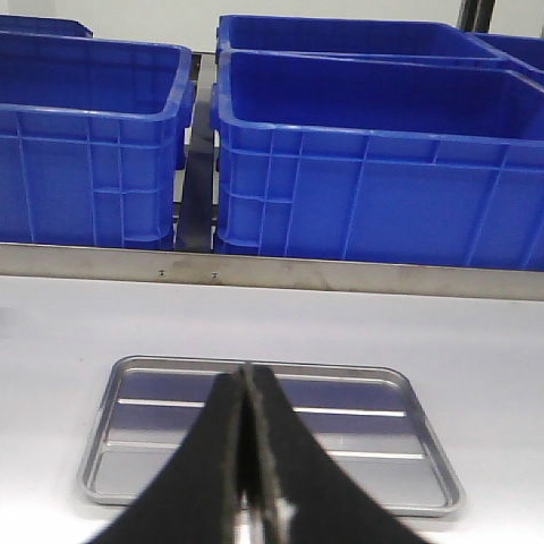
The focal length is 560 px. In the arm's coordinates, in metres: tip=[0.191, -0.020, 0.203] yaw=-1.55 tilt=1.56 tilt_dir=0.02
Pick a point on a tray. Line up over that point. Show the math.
Tray: pixel (363, 413)
Spot straight below the gripper: below the image
Offset right in the image ≈ 0.105 m
Offset up in the image ≈ 0.256 m
Image right, in the arm's axes = (cos(yaw), sin(yaw)) = (cos(-1.55), sin(-1.55)) = (0.021, -1.000)
Image up, in the arm's axes = (-sin(yaw), cos(yaw)) = (1.000, 0.021)
Move = offset right × image right + offset up × image up = 0.105 × (0.021, -1.000) + 0.256 × (1.000, 0.021) = (0.258, -0.100) m
Goal = tip + move = (0.191, -0.020) + (0.258, -0.100) = (0.449, -0.120) m
Length of the move = √(0.258² + (-0.100)²) = 0.277 m
Already lined up (within 0.02 m)? 0.277 ≥ 0.02, so no
